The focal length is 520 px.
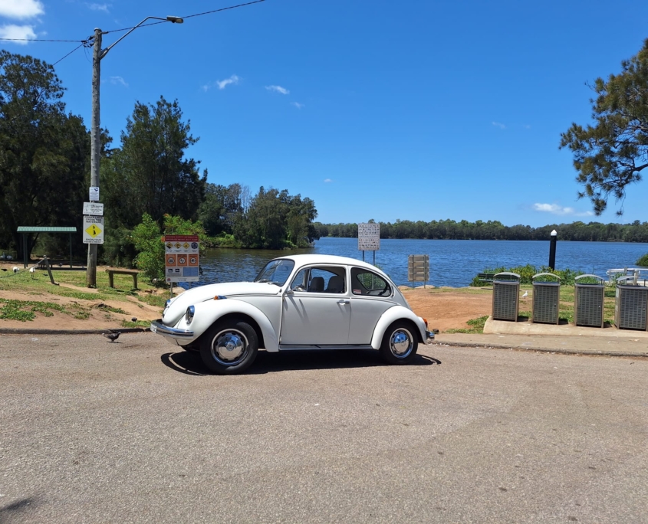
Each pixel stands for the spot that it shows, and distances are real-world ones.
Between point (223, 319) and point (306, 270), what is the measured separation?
4.76ft

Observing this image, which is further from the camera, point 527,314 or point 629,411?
point 527,314

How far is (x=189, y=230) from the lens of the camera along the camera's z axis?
83.4 feet

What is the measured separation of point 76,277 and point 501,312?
52.7 feet

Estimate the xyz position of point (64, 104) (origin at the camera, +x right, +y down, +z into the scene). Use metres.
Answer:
(-20.20, -12.24, 40.34)

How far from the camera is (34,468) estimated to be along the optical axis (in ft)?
12.2

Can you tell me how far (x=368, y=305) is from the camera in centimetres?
766

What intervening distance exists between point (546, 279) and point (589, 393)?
1488 cm

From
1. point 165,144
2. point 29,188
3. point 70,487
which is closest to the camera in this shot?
point 70,487

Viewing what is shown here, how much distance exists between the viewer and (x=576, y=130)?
16312mm

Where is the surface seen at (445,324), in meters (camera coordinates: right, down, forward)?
(3.07, 1.57, 13.05)

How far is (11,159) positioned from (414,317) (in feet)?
122

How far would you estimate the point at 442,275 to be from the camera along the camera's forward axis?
123 feet

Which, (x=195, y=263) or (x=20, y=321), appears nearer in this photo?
(x=20, y=321)

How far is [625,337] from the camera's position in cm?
1059

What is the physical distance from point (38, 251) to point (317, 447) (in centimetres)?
4739

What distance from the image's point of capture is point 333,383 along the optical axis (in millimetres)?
6562

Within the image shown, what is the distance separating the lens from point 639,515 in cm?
341

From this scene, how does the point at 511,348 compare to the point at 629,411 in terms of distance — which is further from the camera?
the point at 511,348

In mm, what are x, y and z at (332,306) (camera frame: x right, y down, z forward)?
(120, 637, 7375)

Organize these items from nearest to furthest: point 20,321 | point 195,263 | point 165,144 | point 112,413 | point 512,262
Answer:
point 112,413 → point 20,321 → point 195,263 → point 165,144 → point 512,262

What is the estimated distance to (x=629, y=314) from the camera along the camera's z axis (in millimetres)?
11172

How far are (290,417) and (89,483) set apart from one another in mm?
2015
